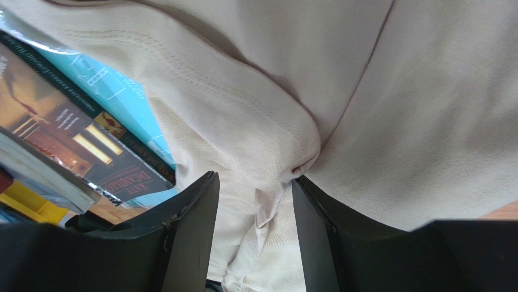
To be in line with the beige cloth near 376,79, the fingertips should slide 52 mm to the right.
The approach depth from the fingertips to the beige cloth near 376,79 is about 9 mm.
